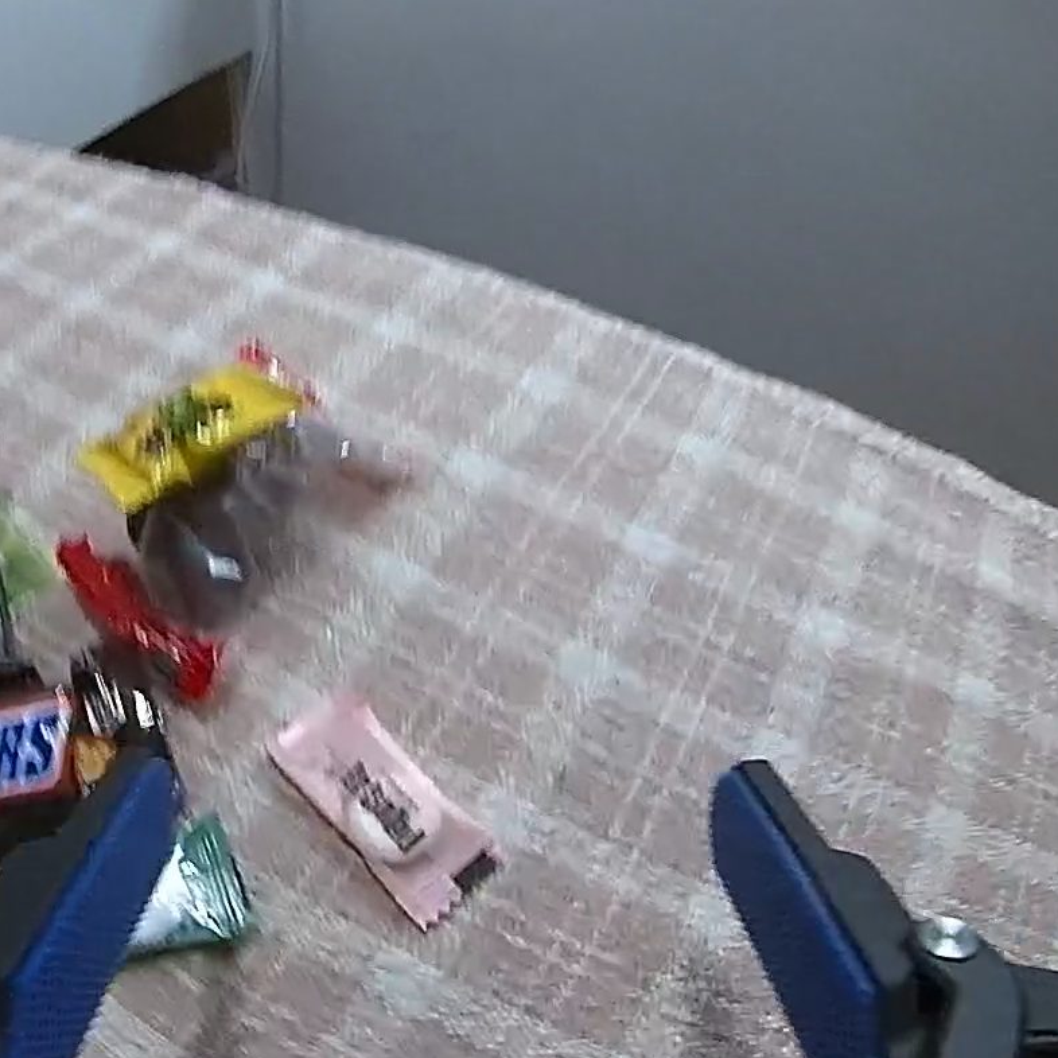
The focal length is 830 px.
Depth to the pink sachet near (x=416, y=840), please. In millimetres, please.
151 millimetres
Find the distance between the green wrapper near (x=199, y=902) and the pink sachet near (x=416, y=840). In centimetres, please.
4.3 centimetres
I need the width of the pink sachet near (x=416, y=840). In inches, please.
0.8 inches
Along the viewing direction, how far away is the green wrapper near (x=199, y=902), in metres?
0.140 metres
